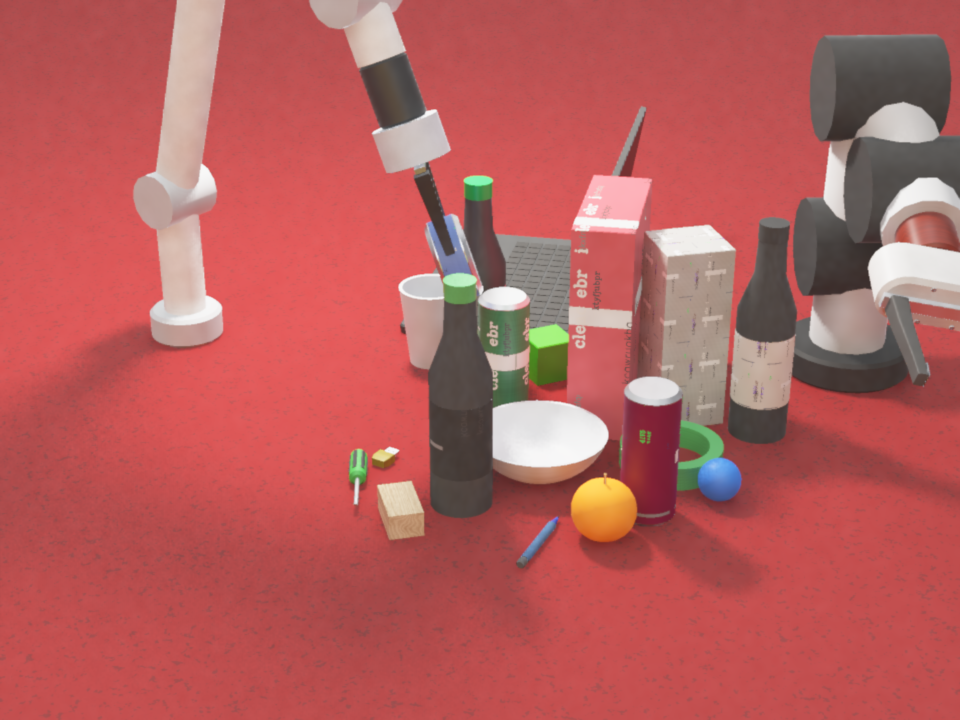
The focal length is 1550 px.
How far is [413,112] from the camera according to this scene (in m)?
1.489

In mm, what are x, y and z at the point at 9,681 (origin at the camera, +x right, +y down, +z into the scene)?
(-377, 257, 1245)

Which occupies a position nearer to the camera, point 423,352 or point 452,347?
point 452,347

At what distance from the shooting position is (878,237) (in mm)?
1558

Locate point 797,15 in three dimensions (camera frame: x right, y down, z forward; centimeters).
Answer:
(66.5, -72.2, 325.9)

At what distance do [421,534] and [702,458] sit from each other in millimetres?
291

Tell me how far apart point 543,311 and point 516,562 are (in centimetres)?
53.6

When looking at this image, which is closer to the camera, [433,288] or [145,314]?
[433,288]

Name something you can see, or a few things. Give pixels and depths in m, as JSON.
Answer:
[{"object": "USB stick", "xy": [384, 457], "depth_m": 1.552}, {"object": "bottle", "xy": [460, 408], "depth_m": 1.416}]

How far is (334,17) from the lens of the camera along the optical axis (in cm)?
146.4

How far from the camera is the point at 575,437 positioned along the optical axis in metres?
1.575

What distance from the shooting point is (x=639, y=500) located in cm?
143.8

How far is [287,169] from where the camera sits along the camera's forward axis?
2374 mm

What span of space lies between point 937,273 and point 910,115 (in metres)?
0.201

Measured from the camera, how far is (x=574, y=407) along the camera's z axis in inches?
62.29

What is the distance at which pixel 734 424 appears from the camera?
5.260 feet

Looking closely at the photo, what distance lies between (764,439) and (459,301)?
396mm
